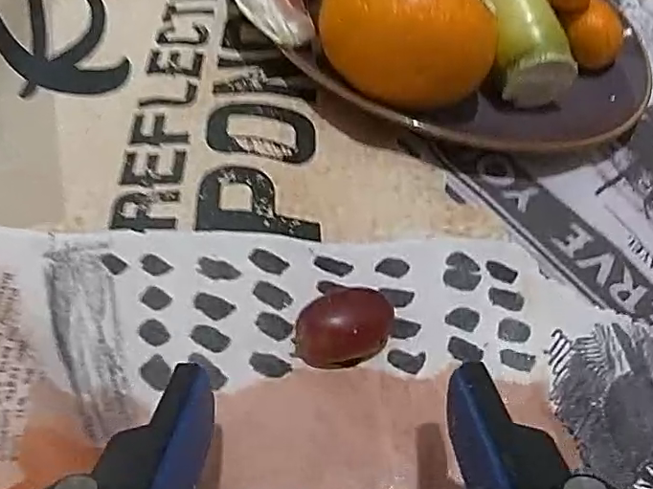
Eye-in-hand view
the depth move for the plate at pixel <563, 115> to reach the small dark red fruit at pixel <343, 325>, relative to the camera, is closer
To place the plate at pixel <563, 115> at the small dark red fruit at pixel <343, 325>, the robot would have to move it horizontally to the left in the image.
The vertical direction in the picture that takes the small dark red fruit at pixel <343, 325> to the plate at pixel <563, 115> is up.
